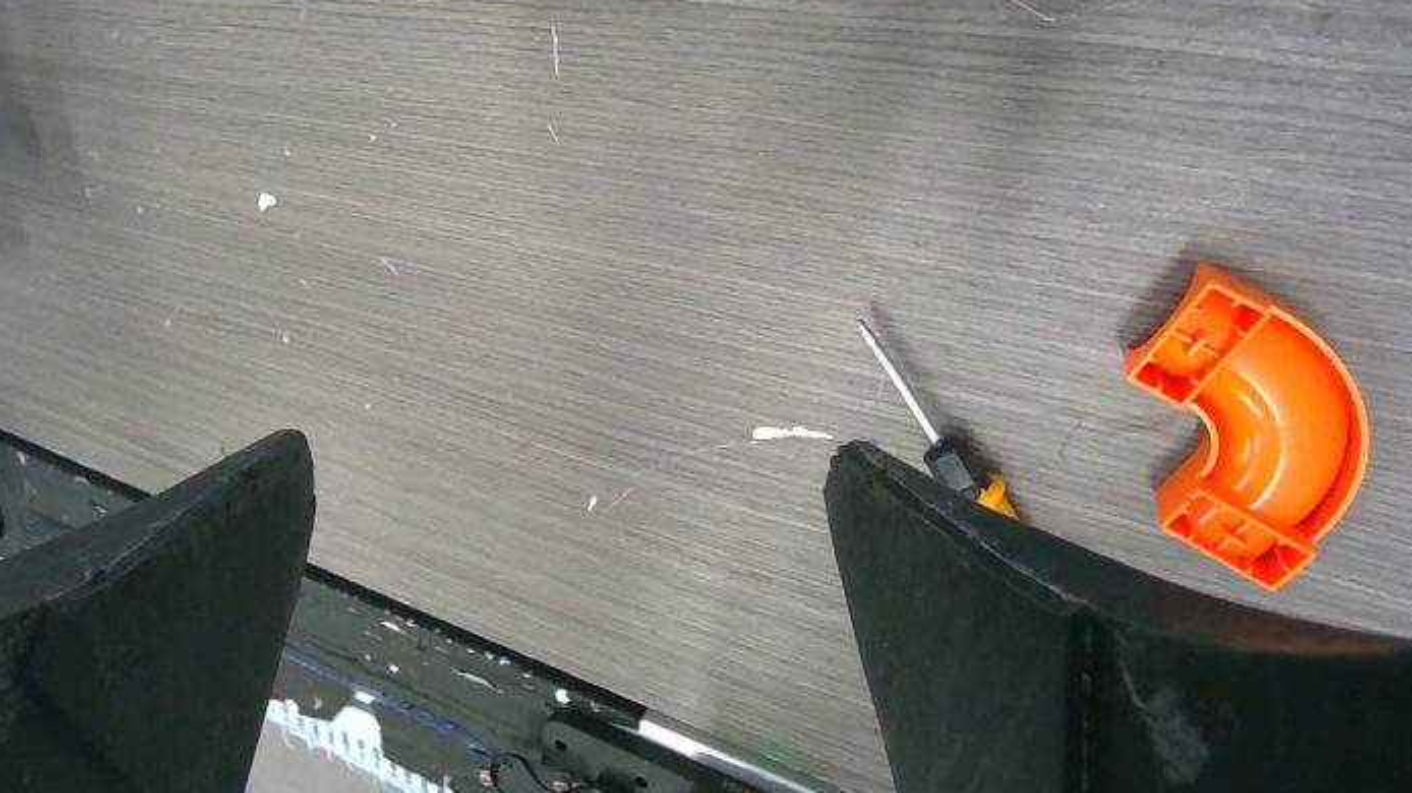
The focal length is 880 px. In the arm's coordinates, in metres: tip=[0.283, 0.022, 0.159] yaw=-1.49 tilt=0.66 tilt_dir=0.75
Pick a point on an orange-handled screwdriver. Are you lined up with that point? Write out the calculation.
Orange-handled screwdriver: pixel (936, 444)
Where the gripper would land, going straight down: (783, 248)
Error right in the image ≈ 0.054 m
Error up in the image ≈ -0.054 m
Image right, in the arm's axes = (cos(yaw), sin(yaw)) = (cos(-1.49), sin(-1.49)) = (0.081, -0.997)
Image up, in the arm's axes = (-sin(yaw), cos(yaw)) = (0.997, 0.081)
Move = error right × image right + error up × image up = 0.054 × (0.081, -0.997) + (-0.054) × (0.997, 0.081) = (-0.049, -0.058) m
New position = tip + move = (0.283, 0.022) + (-0.049, -0.058) = (0.234, -0.036) m
Length of the move = √((-0.049)² + (-0.058)²) = 0.076 m
Lined up (within 0.02 m)? 0.076 ≥ 0.02, so no
